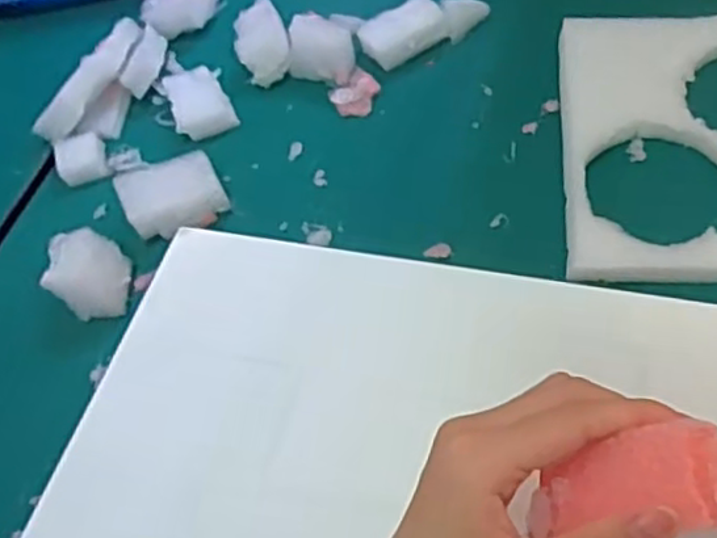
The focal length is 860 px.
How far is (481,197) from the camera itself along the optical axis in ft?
1.520

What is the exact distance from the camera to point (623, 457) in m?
0.244

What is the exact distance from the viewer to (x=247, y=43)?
52.9cm

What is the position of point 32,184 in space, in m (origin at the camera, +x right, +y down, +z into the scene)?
(-0.174, -0.047, 0.515)

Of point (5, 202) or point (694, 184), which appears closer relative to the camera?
point (694, 184)

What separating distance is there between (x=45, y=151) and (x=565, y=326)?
1.011 ft

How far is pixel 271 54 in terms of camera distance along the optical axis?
0.525 meters

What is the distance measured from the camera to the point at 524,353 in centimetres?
41.8

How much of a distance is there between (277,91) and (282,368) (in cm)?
18.4

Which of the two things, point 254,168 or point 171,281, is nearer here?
point 171,281

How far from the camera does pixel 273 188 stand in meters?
0.488

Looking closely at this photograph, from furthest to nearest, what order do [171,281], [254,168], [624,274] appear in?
1. [254,168]
2. [171,281]
3. [624,274]

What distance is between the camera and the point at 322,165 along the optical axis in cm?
49.4

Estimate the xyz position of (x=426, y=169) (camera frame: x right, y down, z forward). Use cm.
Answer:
(3.9, -5.5, 48.1)

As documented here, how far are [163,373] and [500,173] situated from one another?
0.656 ft

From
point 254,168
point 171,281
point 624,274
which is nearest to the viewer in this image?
point 624,274

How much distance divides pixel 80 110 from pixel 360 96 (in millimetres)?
153

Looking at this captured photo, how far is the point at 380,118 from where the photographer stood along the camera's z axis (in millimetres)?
508

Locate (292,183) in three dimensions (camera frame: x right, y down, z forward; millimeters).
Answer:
(-34, -48, 489)

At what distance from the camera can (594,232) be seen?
0.419 metres

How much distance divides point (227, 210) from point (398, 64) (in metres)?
0.138

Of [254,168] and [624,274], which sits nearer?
[624,274]

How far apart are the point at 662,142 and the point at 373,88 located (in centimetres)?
17.2
